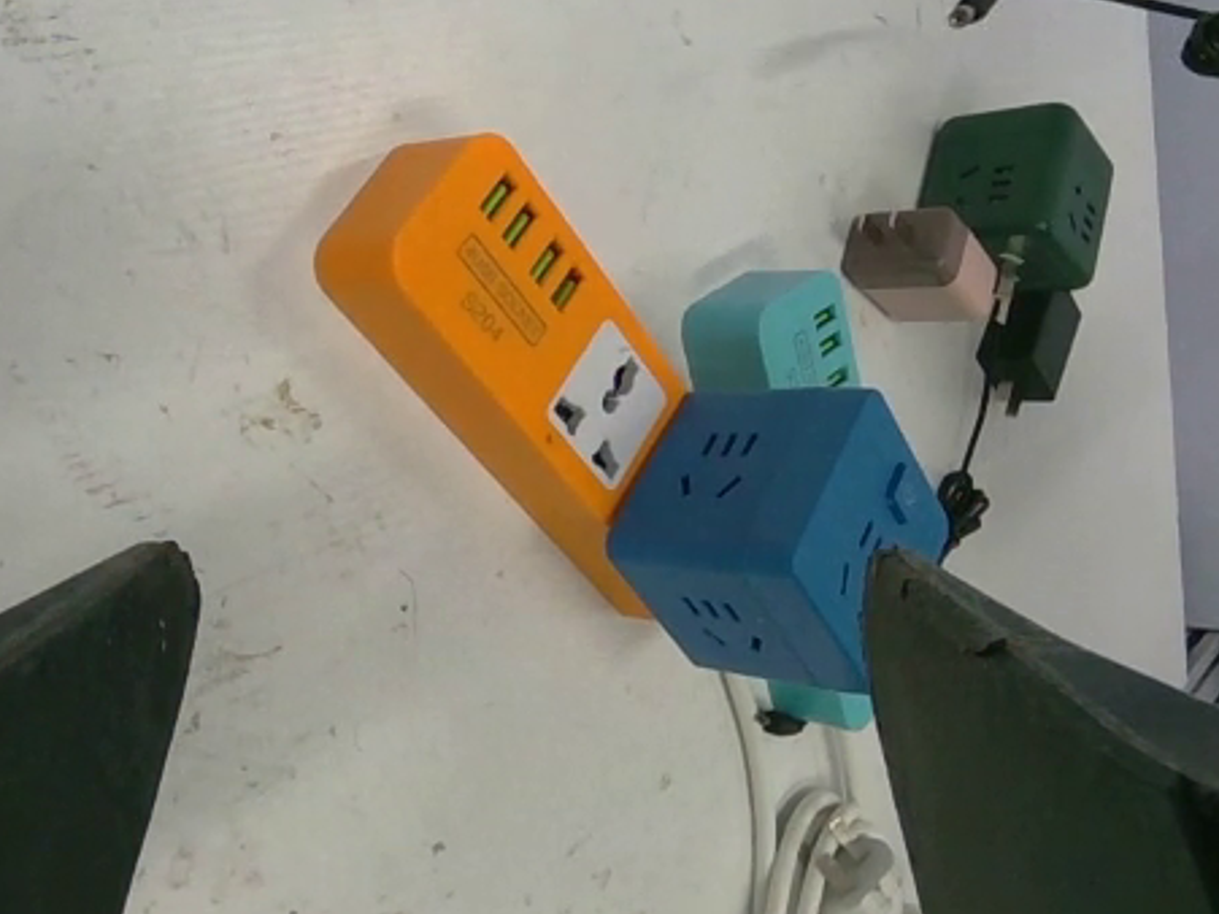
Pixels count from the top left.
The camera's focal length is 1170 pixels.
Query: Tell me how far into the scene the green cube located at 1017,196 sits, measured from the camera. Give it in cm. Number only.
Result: 44.8
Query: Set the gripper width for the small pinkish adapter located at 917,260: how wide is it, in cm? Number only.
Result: 5.8
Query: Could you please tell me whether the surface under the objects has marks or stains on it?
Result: Yes, it does.
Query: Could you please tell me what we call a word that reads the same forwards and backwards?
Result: A palindrome.
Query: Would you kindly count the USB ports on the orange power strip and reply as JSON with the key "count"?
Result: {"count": 4}
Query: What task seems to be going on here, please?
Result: A gripper seems to be reaching toward a group of power strips and adapters, perhaps to pick one up.
